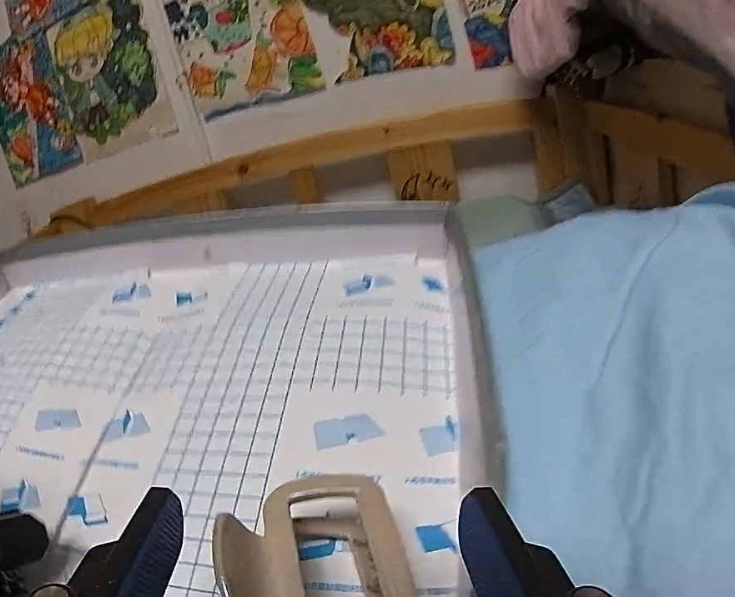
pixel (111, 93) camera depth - 938 millimetres
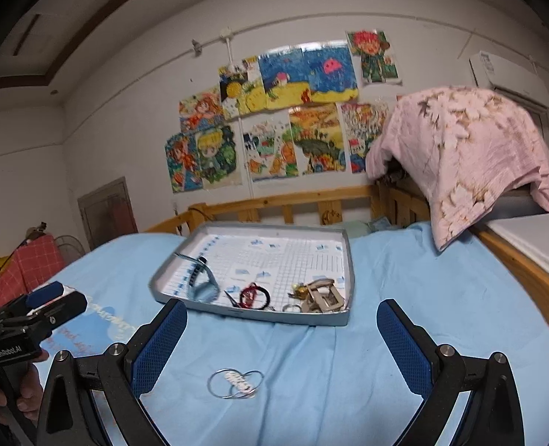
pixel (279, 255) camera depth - 455 millimetres
